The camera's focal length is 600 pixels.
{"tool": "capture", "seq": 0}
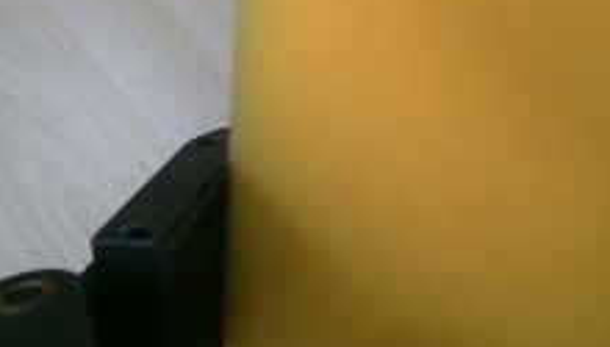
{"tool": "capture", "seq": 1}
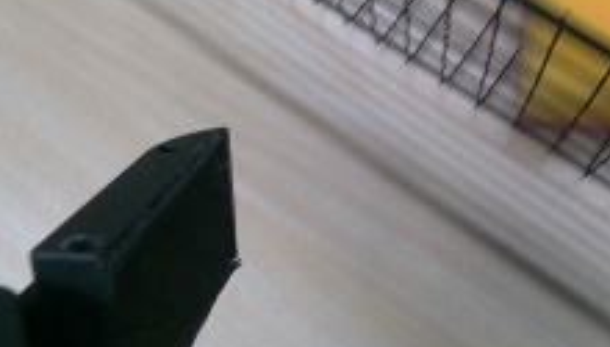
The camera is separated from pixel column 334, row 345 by 7.1 inches.
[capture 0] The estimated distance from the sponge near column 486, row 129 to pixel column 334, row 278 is 1.1 inches.
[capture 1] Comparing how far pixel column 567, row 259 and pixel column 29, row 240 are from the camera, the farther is pixel column 29, row 240.
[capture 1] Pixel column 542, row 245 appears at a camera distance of 6.9 inches.
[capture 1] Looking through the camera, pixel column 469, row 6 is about 7.7 inches away.
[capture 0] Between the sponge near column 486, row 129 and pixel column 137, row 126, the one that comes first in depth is the sponge near column 486, row 129.
